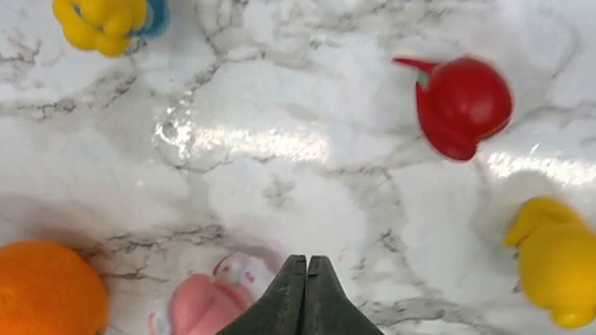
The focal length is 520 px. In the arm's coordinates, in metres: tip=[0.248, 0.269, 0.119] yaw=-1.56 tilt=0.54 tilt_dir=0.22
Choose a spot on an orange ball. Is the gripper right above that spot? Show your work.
Orange ball: at (29, 298)
Spot straight below the gripper: (344, 167)
Offset right in the picture ≈ -0.137 m
Offset up in the picture ≈ -0.048 m
Picture right, in the arm's axes = (cos(yaw), sin(yaw)) = (cos(-1.56), sin(-1.56)) = (0.011, -1.000)
Picture up, in the arm's axes = (-sin(yaw), cos(yaw)) = (1.000, 0.011)
Move = offset right × picture right + offset up × picture up = -0.137 × (0.011, -1.000) + (-0.048) × (1.000, 0.011) = (-0.050, 0.136) m
Goal = tip + move = (0.248, 0.269) + (-0.050, 0.136) = (0.198, 0.405) m
Distance to move = √((-0.050)² + 0.136²) = 0.145 m
Lined up (within 0.02 m)? 0.145 ≥ 0.02, so no
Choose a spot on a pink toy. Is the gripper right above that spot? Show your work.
Pink toy: at (208, 302)
Spot straight below the gripper: (344, 167)
Offset right in the picture ≈ -0.065 m
Offset up in the picture ≈ -0.063 m
Picture right, in the arm's axes = (cos(yaw), sin(yaw)) = (cos(-1.56), sin(-1.56)) = (0.011, -1.000)
Picture up, in the arm's axes = (-sin(yaw), cos(yaw)) = (1.000, 0.011)
Move = offset right × picture right + offset up × picture up = -0.065 × (0.011, -1.000) + (-0.063) × (1.000, 0.011) = (-0.064, 0.064) m
Goal = tip + move = (0.248, 0.269) + (-0.064, 0.064) = (0.184, 0.333) m
Distance to move = √((-0.064)² + 0.064²) = 0.091 m
Lined up (within 0.02 m)? 0.091 ≥ 0.02, so no
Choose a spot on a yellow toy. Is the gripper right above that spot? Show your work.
Yellow toy: at (567, 266)
Spot straight below the gripper: (344, 167)
Offset right in the picture ≈ 0.093 m
Offset up in the picture ≈ -0.024 m
Picture right, in the arm's axes = (cos(yaw), sin(yaw)) = (cos(-1.56), sin(-1.56)) = (0.011, -1.000)
Picture up, in the arm's axes = (-sin(yaw), cos(yaw)) = (1.000, 0.011)
Move = offset right × picture right + offset up × picture up = 0.093 × (0.011, -1.000) + (-0.024) × (1.000, 0.011) = (-0.023, -0.093) m
Goal = tip + move = (0.248, 0.269) + (-0.023, -0.093) = (0.225, 0.176) m
Distance to move = √((-0.023)² + (-0.093)²) = 0.096 m
Lined up (within 0.02 m)? 0.096 ≥ 0.02, so no
